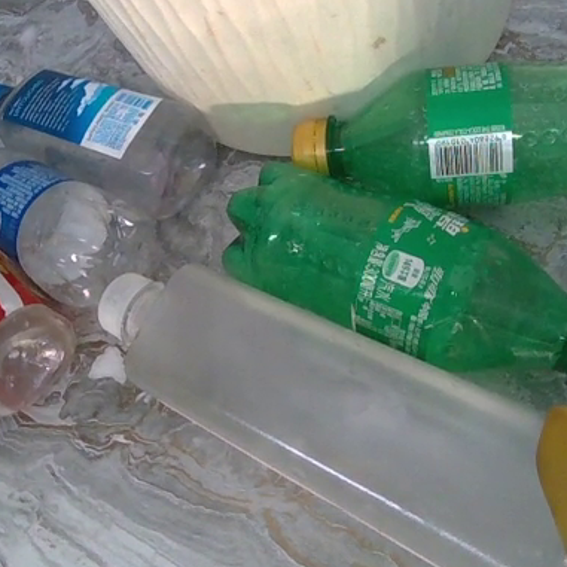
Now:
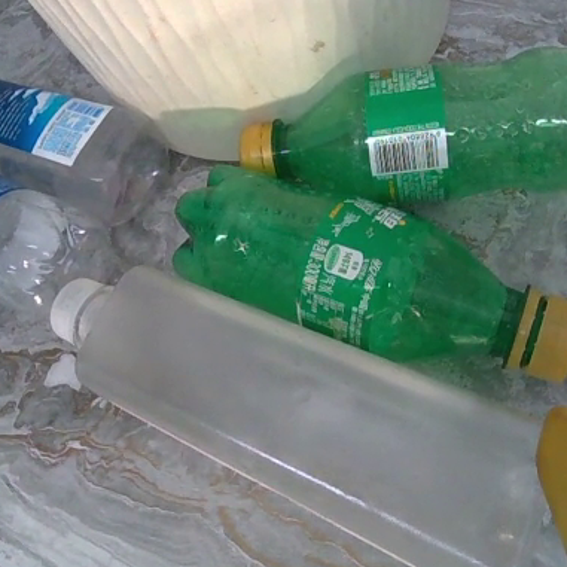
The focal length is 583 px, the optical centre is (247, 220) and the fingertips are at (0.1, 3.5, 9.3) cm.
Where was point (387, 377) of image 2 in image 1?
[441, 387]
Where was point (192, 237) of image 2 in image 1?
[243, 235]
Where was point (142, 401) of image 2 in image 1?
[188, 400]
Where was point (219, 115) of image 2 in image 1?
[272, 110]
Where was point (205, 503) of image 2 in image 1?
[249, 504]
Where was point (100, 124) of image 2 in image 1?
[149, 116]
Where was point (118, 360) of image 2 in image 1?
[166, 359]
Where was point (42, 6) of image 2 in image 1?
out of view
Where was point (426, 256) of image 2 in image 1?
[490, 266]
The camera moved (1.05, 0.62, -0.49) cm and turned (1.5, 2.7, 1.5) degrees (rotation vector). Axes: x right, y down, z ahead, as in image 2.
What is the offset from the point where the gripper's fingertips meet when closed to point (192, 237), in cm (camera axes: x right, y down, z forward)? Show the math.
Match in image 1: (243, 235)
Lens distortion: small
Without the rotation = (243, 235) rotated by (-1.5, -2.7, -1.5) degrees = (216, 251)
Parallax in x = 216 - 192 = 24 px
Pixels from centre = 216 - 247 = -31 px
Depth = (focal length × move right - pixels from centre × move ahead) / parallax = (583 × 1.05 - (-31) × (-0.49)) / 24 = (612.15 - 15.19) / 24 = 596.96 / 24 = 24.9 cm
Right of the camera = (x - centre x) × depth / focal length = (192 - 247) × 24.9 / 583 = -2.3 cm
Down from the camera = (y - centre y) × depth / focal length = (237 - 220) × 24.9 / 583 = 0.7 cm
Offset = (right, down, depth) - fingertips = (-2.3, 0.7, 24.9) - (0.1, 3.5, 9.3) = (-2.4, -2.8, 15.6) cm
Between the fingers? no
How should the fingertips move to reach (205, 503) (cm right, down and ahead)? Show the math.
Match in image 1: (249, 504)
Lens distortion: small
Without the rotation = (249, 504) rotated by (-1.5, -2.7, -1.5) degrees = (229, 524)
Parallax in x = 229 - 205 = 24 px
Pixels from centre = 229 - 247 = -18 px
Depth = (focal length × move right - pixels from centre × move ahead) / parallax = (583 × 1.05 - (-18) × (-0.49)) / 24 = (612.15 - 8.82) / 24 = 603.33 / 24 = 25.1 cm
Right of the camera = (x - centre x) × depth / focal length = (205 - 247) × 25.1 / 583 = -1.8 cm
Down from the camera = (y - centre y) × depth / focal length = (503 - 220) × 25.1 / 583 = 12.2 cm
Offset = (right, down, depth) - fingertips = (-1.8, 12.2, 25.1) - (0.1, 3.5, 9.3) = (-1.9, 8.7, 15.8) cm
Between the fingers? no
